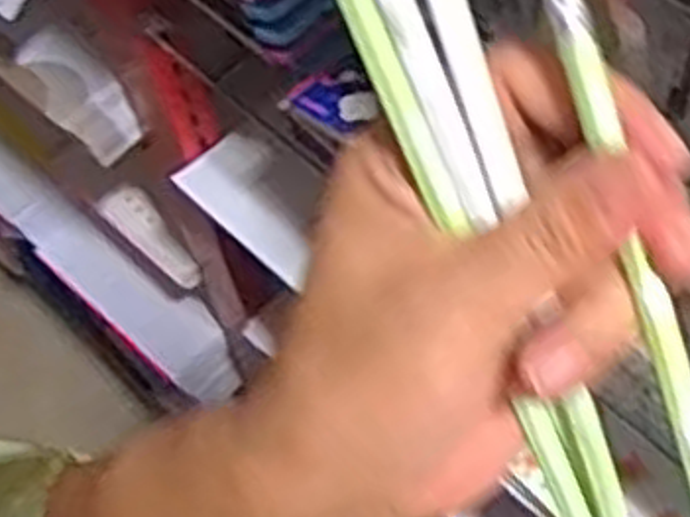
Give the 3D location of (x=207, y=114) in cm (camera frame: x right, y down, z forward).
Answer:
(-8.8, -9.4, 81.2)

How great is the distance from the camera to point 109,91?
2.713 ft

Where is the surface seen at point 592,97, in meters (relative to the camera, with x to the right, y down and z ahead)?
(0.050, -0.033, 0.240)

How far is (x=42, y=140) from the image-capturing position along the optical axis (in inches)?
43.06

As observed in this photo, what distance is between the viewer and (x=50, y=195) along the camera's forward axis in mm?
1159

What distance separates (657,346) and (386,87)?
0.262 feet

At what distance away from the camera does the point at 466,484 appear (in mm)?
288

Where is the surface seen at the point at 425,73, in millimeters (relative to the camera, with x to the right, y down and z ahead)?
(17, -39, 252)

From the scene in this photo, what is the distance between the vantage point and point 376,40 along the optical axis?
9.84 inches

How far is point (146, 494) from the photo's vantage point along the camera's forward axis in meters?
0.312

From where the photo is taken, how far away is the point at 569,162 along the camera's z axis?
0.243 meters

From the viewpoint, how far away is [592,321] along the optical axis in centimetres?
25.2

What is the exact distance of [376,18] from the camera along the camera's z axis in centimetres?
24.7
